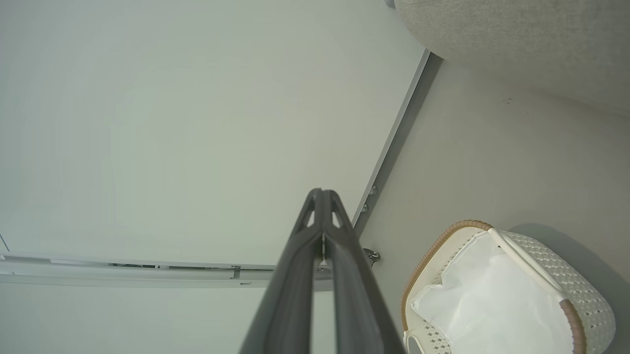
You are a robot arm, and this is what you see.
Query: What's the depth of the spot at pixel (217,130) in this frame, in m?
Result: About 0.664 metres from the camera.
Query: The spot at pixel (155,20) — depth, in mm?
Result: Somewhere near 515 millimetres.
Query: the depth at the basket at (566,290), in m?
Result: It's 0.262 metres away.
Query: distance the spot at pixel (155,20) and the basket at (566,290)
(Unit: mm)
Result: ~834 millimetres
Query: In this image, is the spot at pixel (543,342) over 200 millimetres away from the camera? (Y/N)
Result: Y.
